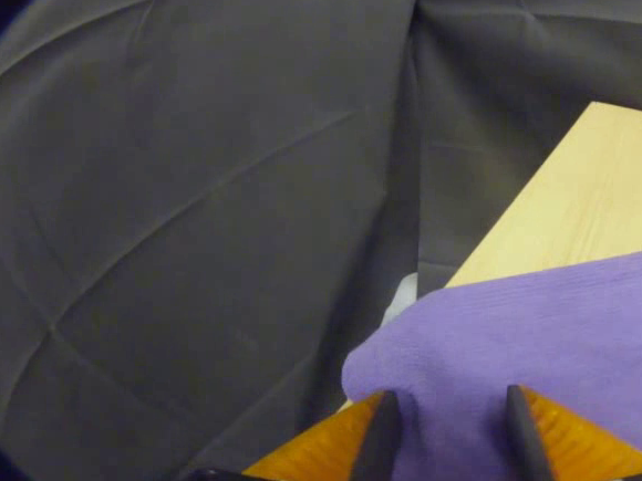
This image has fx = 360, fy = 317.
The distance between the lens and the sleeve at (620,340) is 123 millimetres.
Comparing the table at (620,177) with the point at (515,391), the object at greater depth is the table at (620,177).
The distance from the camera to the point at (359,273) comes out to 813 millimetres.
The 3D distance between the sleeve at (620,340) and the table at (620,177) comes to 225 millimetres.
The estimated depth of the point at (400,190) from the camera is 839 millimetres.
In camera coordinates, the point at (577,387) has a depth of 117 millimetres.
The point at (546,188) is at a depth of 268 millimetres.
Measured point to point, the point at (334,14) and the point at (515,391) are 681 millimetres apart.
